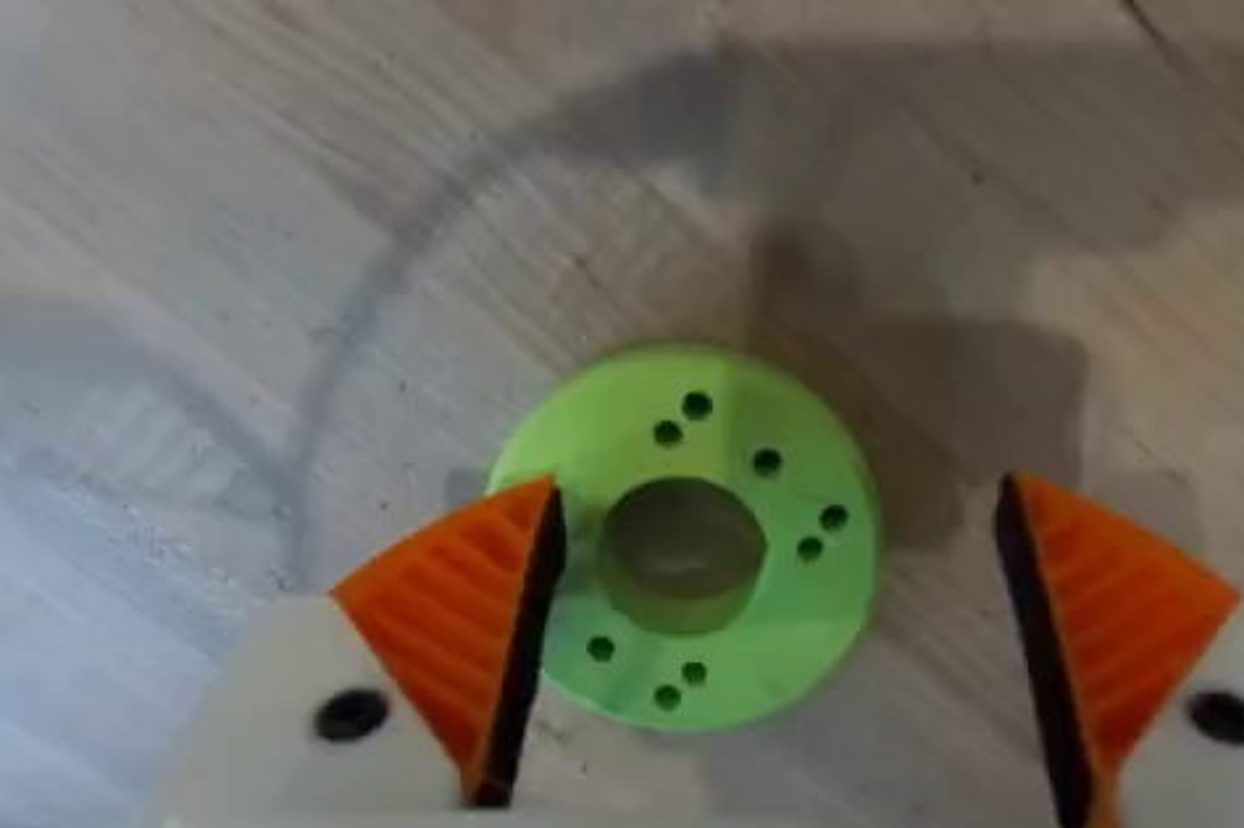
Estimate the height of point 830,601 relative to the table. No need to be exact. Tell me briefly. It's 3 cm up.
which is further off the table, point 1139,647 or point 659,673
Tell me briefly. Point 1139,647 is higher.
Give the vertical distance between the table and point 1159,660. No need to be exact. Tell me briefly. Its height is 12 cm.
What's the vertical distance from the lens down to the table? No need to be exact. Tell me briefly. It's 21 cm up.
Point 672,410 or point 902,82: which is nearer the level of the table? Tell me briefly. It's point 902,82.
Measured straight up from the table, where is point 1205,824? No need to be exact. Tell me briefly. It's 15 cm up.
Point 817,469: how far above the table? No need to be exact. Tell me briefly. It's 3 cm up.
